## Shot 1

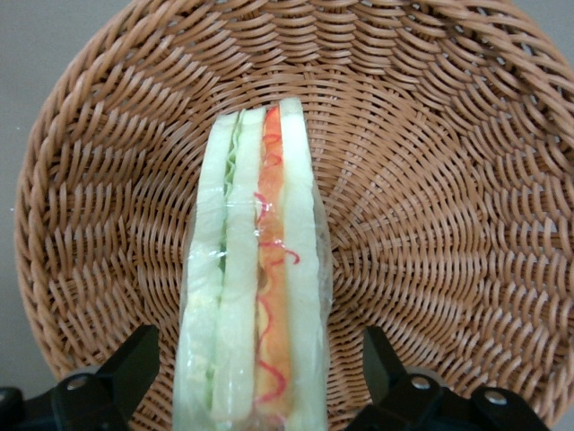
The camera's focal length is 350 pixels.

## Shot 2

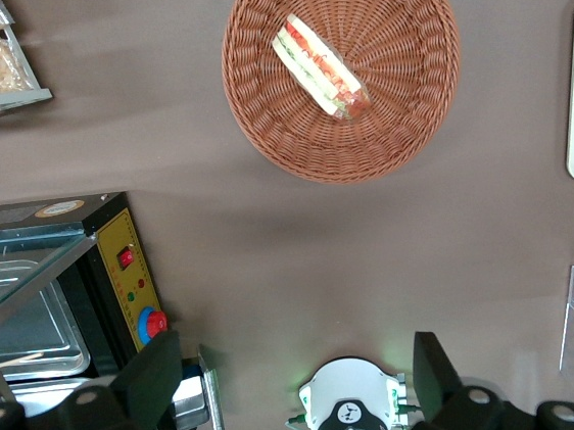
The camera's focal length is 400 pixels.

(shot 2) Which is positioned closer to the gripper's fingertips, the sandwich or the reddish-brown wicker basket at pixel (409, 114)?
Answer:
sandwich
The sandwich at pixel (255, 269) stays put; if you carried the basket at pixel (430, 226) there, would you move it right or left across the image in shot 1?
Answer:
left
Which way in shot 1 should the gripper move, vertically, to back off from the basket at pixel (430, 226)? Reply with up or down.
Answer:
down
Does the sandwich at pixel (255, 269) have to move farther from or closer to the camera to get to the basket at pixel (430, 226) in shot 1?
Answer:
farther
